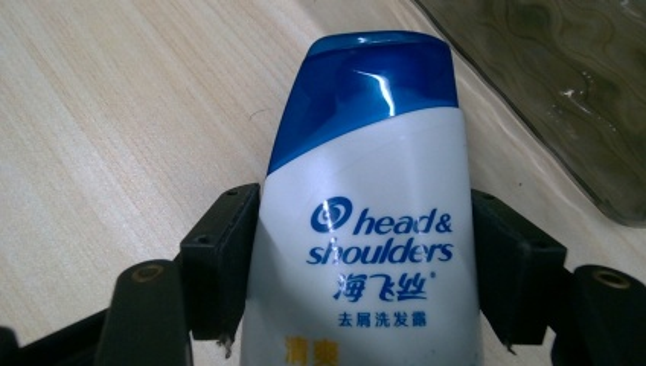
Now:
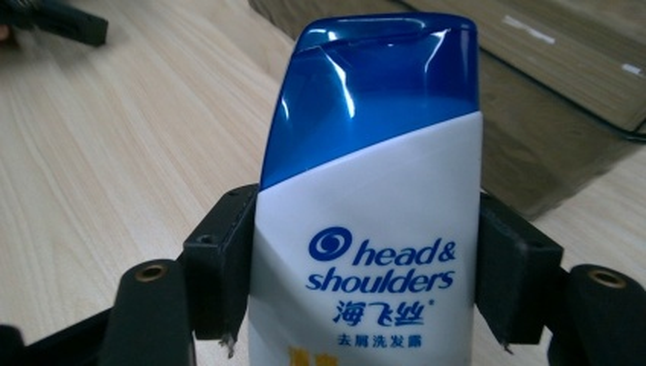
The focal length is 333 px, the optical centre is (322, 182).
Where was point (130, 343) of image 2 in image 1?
on the gripper
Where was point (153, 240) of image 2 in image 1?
[19, 218]
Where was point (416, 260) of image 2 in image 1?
moved
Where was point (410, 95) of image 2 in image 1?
moved
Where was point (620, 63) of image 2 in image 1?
out of view
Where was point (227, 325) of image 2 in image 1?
on the gripper
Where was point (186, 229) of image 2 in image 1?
[80, 202]
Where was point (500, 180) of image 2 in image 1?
[616, 168]
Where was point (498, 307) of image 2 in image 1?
on the gripper
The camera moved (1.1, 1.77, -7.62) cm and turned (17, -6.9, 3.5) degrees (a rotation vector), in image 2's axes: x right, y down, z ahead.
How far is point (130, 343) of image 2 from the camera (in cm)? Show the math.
Same point in image 1: it moves with the camera, so can't triangulate
Depth ≈ 4.9 cm
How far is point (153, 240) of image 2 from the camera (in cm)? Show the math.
Same point in image 1: (19, 218)
Lens distortion: small
With the camera's turn undone = (19, 218) rotated by (-17, 6.9, -3.5) degrees = (70, 333)
Parallax in y = 333 - 240 = 93 px
Pixels from centre = 333 - 182 = 151 px
Depth = (focal length · move down - pixels from centre · move ahead) / parallax = (333 · 1.77 - 151 · (-7.62)) / 93 = (589.41 - (-1150.62)) / 93 = 1740.03 / 93 = 18.7 cm
